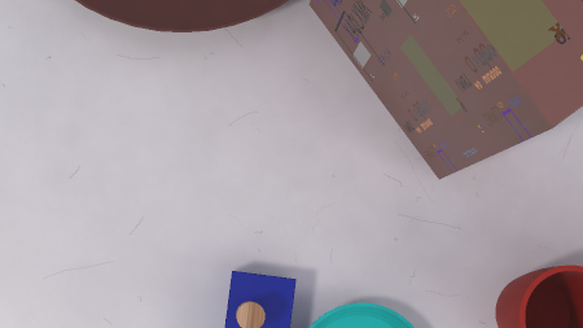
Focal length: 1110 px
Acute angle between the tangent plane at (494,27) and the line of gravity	90°
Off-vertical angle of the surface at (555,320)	90°
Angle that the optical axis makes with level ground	83°
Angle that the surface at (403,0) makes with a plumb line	0°
